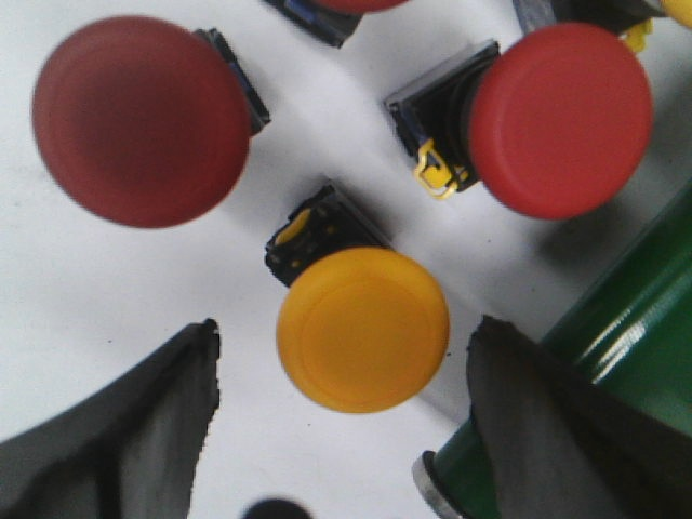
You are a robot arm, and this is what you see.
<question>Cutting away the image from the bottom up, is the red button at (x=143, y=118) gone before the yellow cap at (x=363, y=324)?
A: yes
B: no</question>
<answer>B</answer>
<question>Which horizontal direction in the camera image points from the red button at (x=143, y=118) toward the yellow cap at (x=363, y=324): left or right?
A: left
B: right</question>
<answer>B</answer>
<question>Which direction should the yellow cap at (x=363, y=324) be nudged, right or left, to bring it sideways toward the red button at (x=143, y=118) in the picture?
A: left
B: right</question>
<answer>A</answer>
